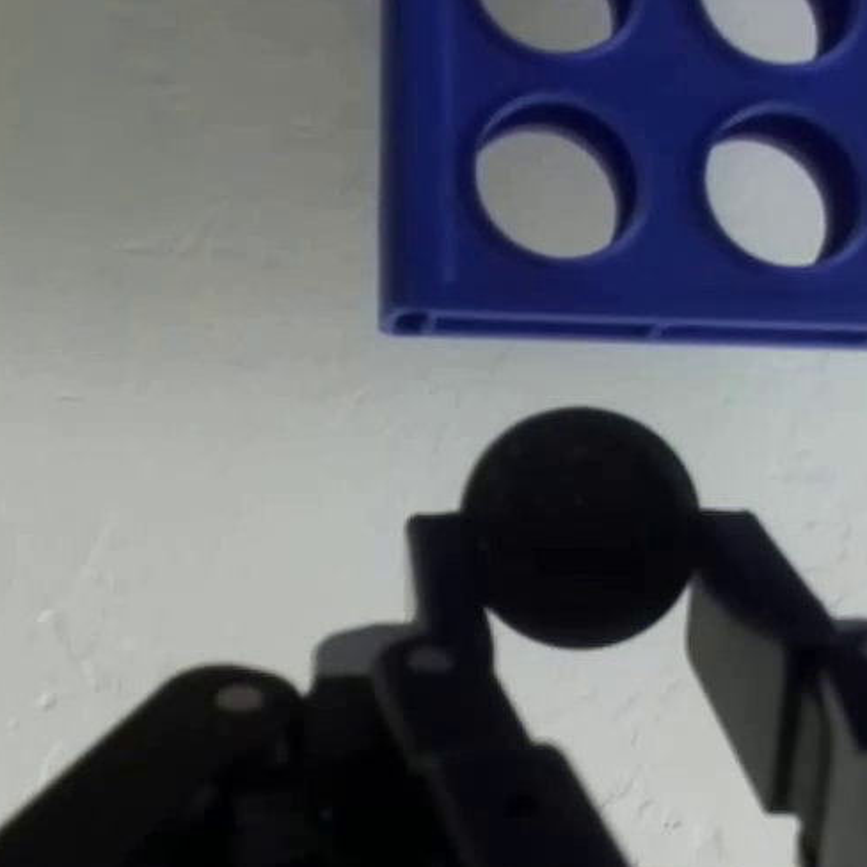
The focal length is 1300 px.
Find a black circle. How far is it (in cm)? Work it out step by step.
Pixel: (580, 491)
Opposite edges: (557, 410), (611, 644)
Size in pixels = √((611 − 557)² + (644 − 410)²) = 240 px
True size ≈ 3.1 cm
Distance from the camera = focal length × true size ÷ size in pixels = 1300 × 3.1 ÷ 240 = 16.8 cm
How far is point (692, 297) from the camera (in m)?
0.187
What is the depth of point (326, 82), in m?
0.292
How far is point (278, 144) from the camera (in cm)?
28.7
